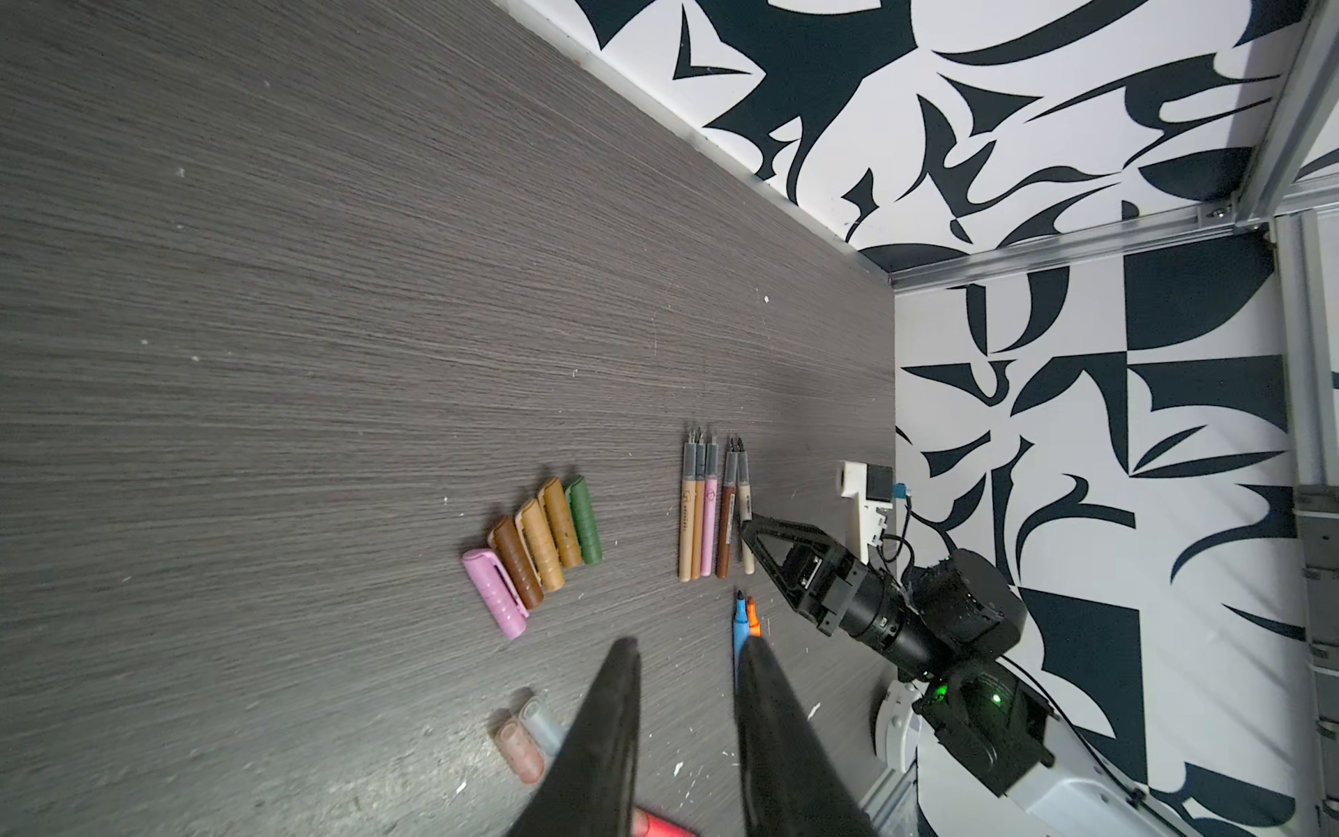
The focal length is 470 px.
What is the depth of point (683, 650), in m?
0.41
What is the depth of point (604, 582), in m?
0.35
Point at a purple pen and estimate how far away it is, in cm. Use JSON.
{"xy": [713, 448], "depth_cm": 43.2}
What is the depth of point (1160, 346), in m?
0.63
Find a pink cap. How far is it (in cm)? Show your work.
Position in the image: (481, 562)
Edge pixels: (473, 550), (522, 632)
Span in pixels = sqrt((522 - 473)**2 + (632 - 550)**2) = 96 px
Physical span ~ 5.9 cm
Distance from the camera = focal length * physical span / span in pixels = 470 * 5.9 / 96 = 28.9 cm
